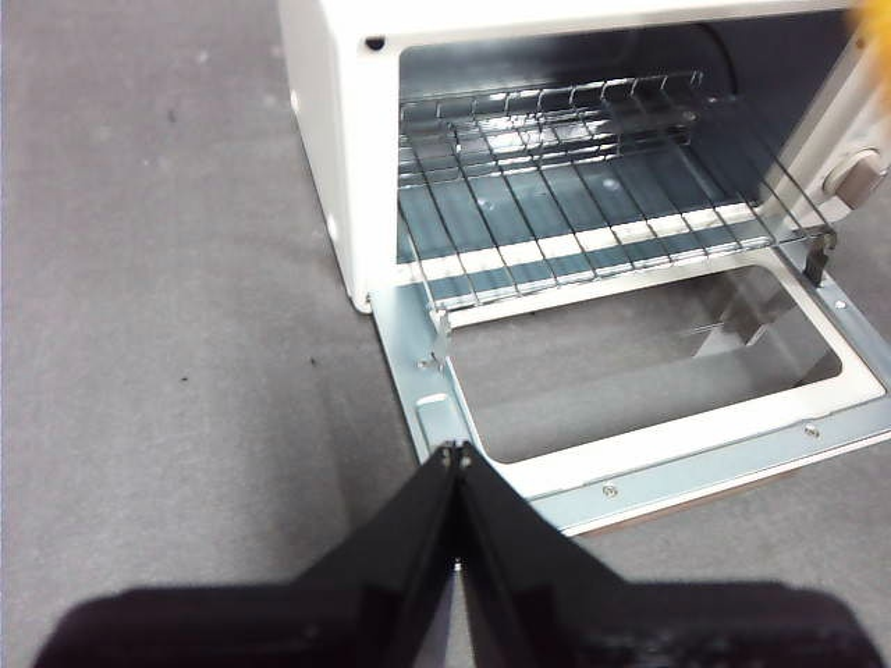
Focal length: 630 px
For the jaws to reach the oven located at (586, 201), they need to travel 9.4 cm right, 0.1 cm up and 35.9 cm forward.
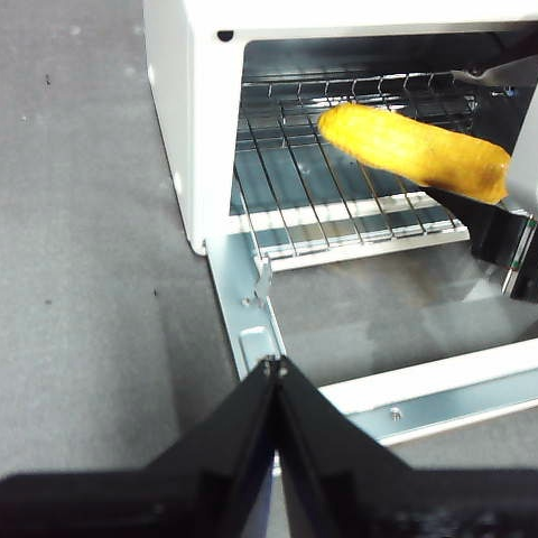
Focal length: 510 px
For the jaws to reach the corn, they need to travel 9.0 cm right, 2.9 cm up and 19.5 cm forward.
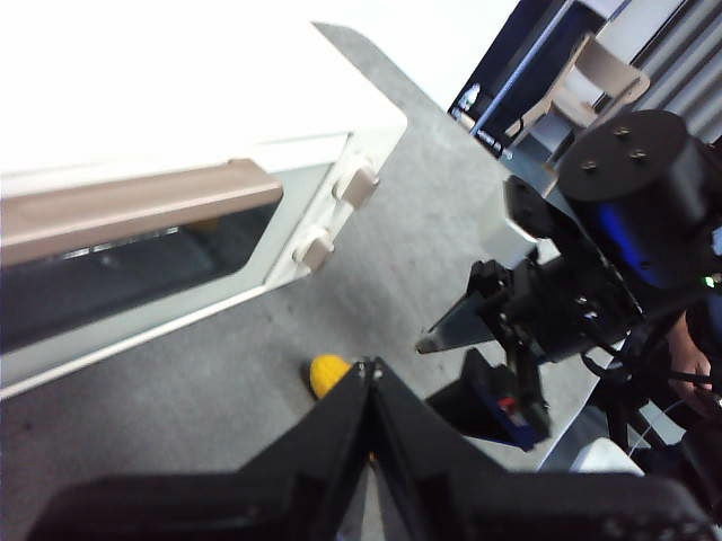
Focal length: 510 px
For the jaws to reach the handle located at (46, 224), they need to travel 11.6 cm left, 2.2 cm up and 7.2 cm forward.
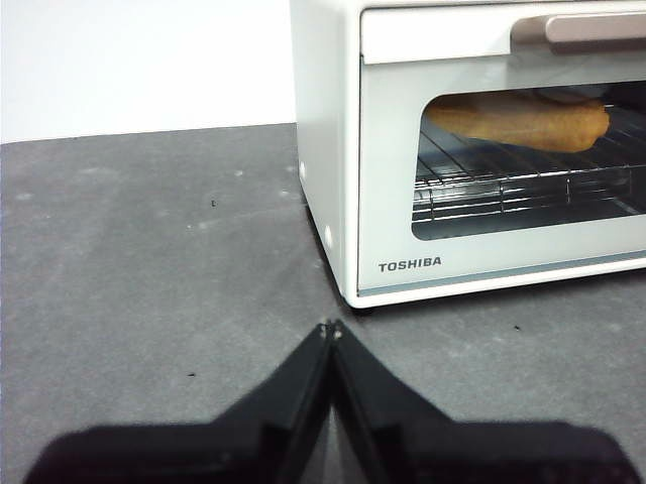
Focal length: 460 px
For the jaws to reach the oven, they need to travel 4.8 cm right, 5.4 cm up and 14.1 cm forward.
